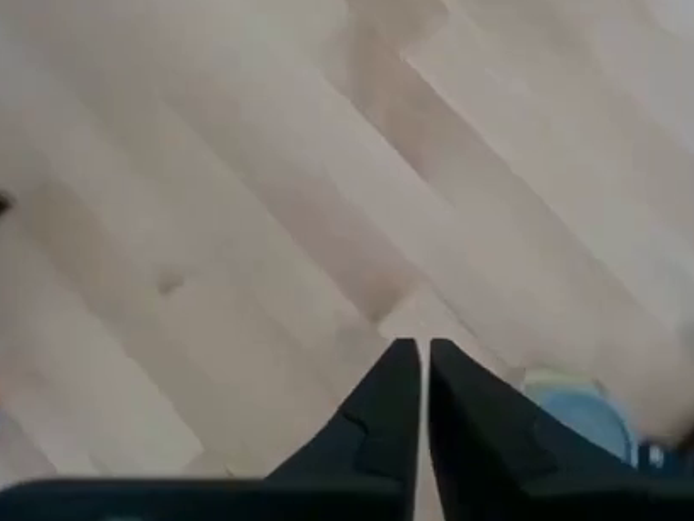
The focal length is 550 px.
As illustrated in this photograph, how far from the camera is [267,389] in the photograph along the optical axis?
1.267 feet

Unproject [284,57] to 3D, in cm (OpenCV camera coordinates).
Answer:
(-4.5, -14.8, 40.0)

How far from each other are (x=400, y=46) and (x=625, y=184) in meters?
0.183

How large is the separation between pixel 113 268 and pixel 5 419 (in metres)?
0.138

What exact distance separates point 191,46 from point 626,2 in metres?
0.313

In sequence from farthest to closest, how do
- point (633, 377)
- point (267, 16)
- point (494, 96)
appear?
point (267, 16) > point (494, 96) > point (633, 377)

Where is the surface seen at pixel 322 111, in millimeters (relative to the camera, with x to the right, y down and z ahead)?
(-17, -107, 393)

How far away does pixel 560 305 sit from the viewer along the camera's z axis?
0.359 metres

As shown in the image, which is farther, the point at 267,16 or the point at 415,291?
the point at 267,16

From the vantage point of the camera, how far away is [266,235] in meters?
0.394

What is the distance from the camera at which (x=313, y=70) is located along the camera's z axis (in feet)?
1.299

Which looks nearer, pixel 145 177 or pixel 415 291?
pixel 415 291

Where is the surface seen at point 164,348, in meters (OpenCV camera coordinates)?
(-0.131, 0.063, 0.400)

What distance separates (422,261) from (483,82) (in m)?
0.132

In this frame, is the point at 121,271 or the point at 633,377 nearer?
the point at 633,377

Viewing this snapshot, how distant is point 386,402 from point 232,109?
0.366 m

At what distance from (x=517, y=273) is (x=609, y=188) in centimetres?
8.4

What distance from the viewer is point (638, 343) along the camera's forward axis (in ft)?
1.148

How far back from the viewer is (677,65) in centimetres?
35.7

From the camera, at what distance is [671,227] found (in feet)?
1.152

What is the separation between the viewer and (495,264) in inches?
14.46

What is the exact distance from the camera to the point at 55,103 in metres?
0.426

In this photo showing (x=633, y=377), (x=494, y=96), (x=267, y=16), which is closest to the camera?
(x=633, y=377)
